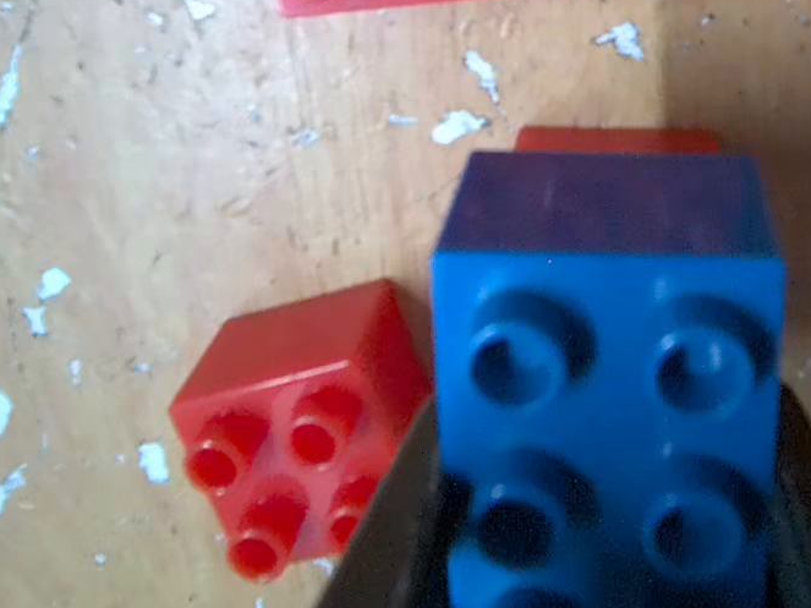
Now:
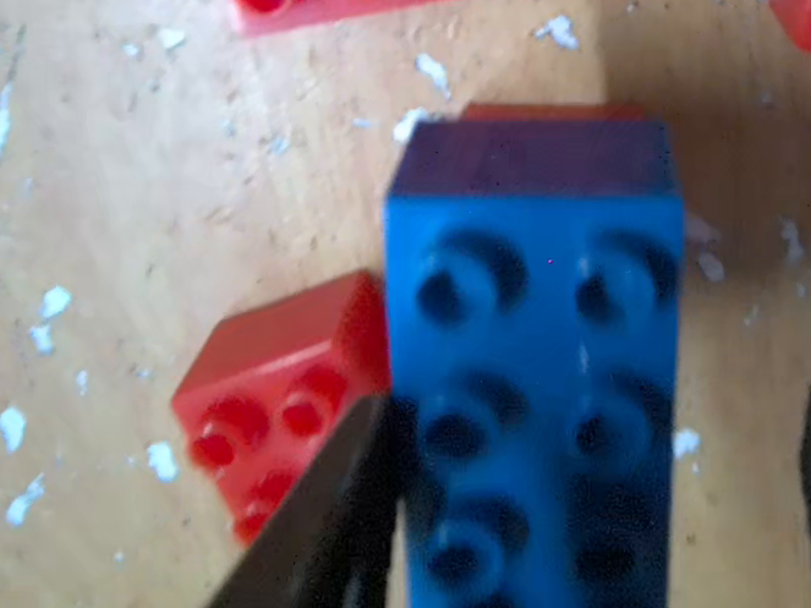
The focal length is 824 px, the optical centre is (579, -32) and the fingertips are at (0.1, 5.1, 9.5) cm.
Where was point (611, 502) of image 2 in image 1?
out of view
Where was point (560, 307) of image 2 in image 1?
[638, 385]
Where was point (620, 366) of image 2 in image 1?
[707, 456]
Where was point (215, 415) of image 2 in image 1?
[217, 427]
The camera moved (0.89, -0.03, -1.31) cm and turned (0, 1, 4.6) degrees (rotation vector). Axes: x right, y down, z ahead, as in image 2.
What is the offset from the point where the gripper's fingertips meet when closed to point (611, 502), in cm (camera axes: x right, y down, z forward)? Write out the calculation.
Match in image 1: out of view, so can't triangulate
Depth ~ 9.2 cm
Right of the camera ~ 0.3 cm
Down from the camera ~ 5.6 cm
Offset = (right, down, depth) - fingertips = (0.3, 5.6, 9.2) - (0.1, 5.1, 9.5) = (0.2, 0.5, -0.3) cm
Between the fingers? yes
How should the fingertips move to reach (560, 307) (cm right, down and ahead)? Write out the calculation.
Match in image 1: (638, 385)
Lens distortion: small
Without the rotation = (638, 385) rotated by (0, -1, -4.6) degrees = (657, 379)
Shift in x = 657 - 560 = 97 px
Pixels from centre = 657 - 579 = 78 px
Depth = (focal length * move right - pixels from centre * move ahead) / shift = (824 * 0.89 - 78 * (-1.31)) / 97 = (733.36 - (-102.18)) / 97 = 835.54 / 97 = 8.6 cm
Right of the camera ~ -0.2 cm
Down from the camera ~ 3.3 cm
Offset = (right, down, depth) - fingertips = (-0.2, 3.3, 8.6) - (0.1, 5.1, 9.5) = (-0.3, -1.8, -0.9) cm
Between the fingers? no
